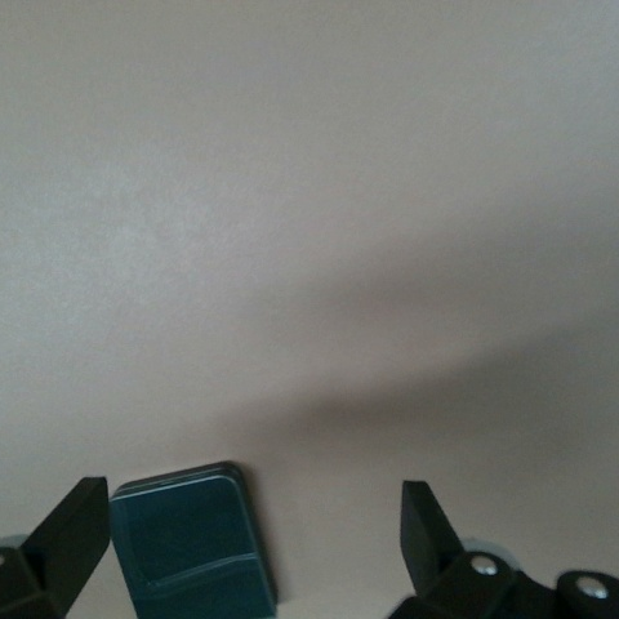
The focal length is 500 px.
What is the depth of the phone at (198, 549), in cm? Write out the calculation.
True span ~ 7.4 cm
Endpoints: (121, 568), (259, 536)
Span in the image = sqrt((259 - 121)**2 + (568 - 536)**2) = 142 px
Distance from the camera = focal length * true span / span in the image = 500 * 7.4 / 142 = 26.1 cm
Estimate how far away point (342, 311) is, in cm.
24.7
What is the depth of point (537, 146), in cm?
23.3
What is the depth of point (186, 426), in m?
0.259
